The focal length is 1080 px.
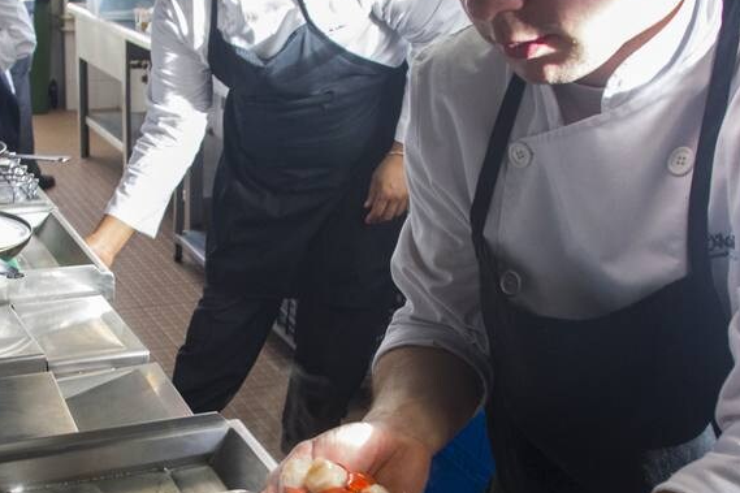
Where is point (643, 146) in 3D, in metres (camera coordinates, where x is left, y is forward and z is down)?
(-0.29, 1.21, -0.10)

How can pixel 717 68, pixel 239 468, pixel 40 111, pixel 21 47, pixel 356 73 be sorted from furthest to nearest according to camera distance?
pixel 40 111
pixel 21 47
pixel 356 73
pixel 239 468
pixel 717 68

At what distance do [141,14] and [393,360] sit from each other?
489 centimetres

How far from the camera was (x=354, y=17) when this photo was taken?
2.83 meters

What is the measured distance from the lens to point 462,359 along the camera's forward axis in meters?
1.42

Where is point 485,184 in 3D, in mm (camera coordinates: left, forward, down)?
(-138, 1346, -73)

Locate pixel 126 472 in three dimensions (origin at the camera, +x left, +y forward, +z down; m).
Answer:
(0.32, 1.38, 0.30)

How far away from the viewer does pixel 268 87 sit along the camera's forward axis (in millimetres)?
2847

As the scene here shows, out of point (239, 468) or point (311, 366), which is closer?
point (239, 468)

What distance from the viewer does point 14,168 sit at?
2.95 meters

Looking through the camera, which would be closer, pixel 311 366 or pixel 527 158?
pixel 527 158

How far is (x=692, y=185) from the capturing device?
1.17m

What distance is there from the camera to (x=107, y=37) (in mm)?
5849

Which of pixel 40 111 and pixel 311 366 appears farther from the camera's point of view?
pixel 40 111

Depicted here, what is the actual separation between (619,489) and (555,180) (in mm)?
384

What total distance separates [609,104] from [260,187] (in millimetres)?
1778

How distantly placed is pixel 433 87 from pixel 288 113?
1482mm

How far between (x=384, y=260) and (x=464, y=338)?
59.9 inches

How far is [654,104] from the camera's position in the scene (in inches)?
47.2

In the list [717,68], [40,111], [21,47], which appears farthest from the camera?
[40,111]

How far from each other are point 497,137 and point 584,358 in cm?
28

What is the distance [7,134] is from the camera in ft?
15.9

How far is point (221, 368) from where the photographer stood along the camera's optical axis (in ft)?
9.78
